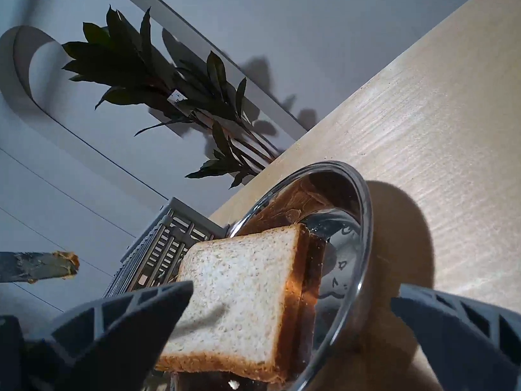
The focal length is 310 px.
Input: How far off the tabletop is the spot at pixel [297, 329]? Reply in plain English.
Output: It's 0.0 inches up.
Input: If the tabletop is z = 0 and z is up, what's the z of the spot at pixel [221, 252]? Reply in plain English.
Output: It's 1.7 inches up.
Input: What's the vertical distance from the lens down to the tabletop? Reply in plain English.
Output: It's 5.0 inches up.
